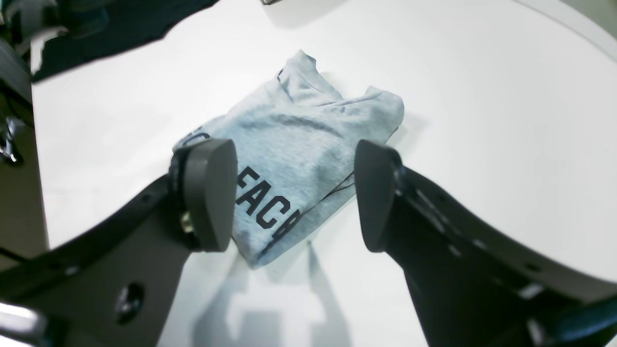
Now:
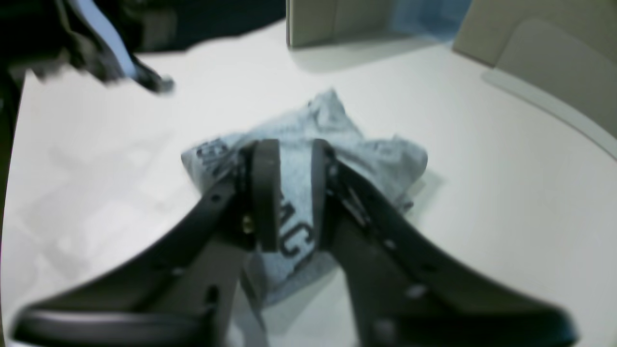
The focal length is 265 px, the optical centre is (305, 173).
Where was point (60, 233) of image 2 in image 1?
hidden
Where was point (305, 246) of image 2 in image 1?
[280, 216]
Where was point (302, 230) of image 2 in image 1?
[278, 203]
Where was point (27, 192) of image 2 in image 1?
[68, 197]
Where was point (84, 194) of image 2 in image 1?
[109, 192]
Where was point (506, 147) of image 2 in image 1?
[501, 73]
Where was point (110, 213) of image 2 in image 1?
hidden
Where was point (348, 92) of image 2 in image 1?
[328, 41]
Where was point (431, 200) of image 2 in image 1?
[412, 147]
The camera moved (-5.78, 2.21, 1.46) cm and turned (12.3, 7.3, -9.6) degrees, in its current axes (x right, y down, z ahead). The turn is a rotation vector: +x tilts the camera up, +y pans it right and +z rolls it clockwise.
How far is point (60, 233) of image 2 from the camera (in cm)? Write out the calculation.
Match in image 1: hidden, so can't triangulate
Depth ≈ 23.4 cm
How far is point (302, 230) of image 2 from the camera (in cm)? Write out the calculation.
Match in image 1: (278, 203)
Lens distortion: small
Without the rotation = (278, 203) rotated by (-12.3, -7.3, 9.6) degrees = (231, 256)
Shift in x = 231 − 302 = -71 px
Pixels from centre = 231 − 305 = -74 px
Depth = (focal length × move right − pixels from centre × move ahead) ÷ shift = (265 × (-5.78) − (-74) × 1.46) ÷ (-71) = (-1531.7 − (-108.04)) ÷ (-71) = -1423.66 ÷ (-71) = 20.1 cm
